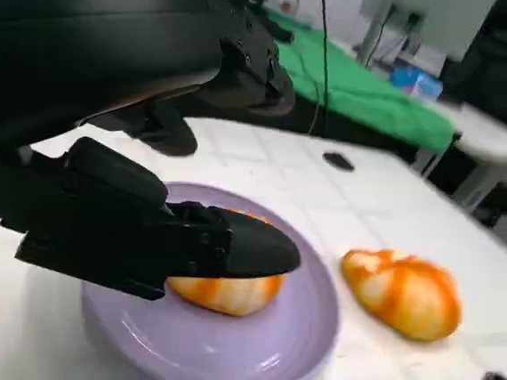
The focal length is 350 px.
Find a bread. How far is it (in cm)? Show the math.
Location: (228, 293)
Edge pixels: (181, 297), (278, 295)
Span in pixels = sqrt((278 - 181)**2 + (297 - 295)**2) = 97 px
Real span ~ 7.3 cm
Depth = focal length * real span / span in pixels = 350 * 7.3 / 97 = 26.3 cm
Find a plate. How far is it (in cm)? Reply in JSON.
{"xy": [293, 335], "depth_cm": 25.6}
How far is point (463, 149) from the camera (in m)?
0.795
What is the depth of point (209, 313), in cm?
25.2
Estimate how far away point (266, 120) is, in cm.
60.3
